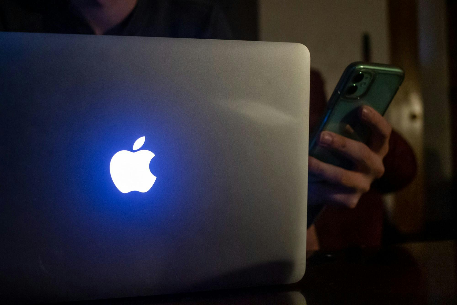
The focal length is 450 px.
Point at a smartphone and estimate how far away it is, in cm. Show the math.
Pixel: (349, 103)
Edge pixels: (318, 159), (384, 64)
Size in pixels = √((384 − 318)² + (159 − 64)²) = 116 px
True size ≈ 12.6 cm
Depth = focal length × true size / size in pixels = 450 × 12.6 / 116 = 48.9 cm
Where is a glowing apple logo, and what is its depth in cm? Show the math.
Pixel: (132, 169)
Edge pixels: (128, 192), (138, 139)
Size in pixels = √((138 − 128)² + (192 − 139)²) = 54 px
True size ≈ 4.5 cm
Depth = focal length × true size / size in pixels = 450 × 4.5 / 54 = 37.5 cm
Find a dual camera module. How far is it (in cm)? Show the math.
Pixel: (358, 85)
Edge pixels: (348, 97), (368, 72)
Size in pixels = √((368 − 348)² + (97 − 72)²) = 32 px
True size ≈ 3.4 cm
Depth = focal length × true size / size in pixels = 450 × 3.4 / 32 = 47.8 cm
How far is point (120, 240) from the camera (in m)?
0.38
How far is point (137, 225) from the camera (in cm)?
38.0
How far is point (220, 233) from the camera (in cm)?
39.2
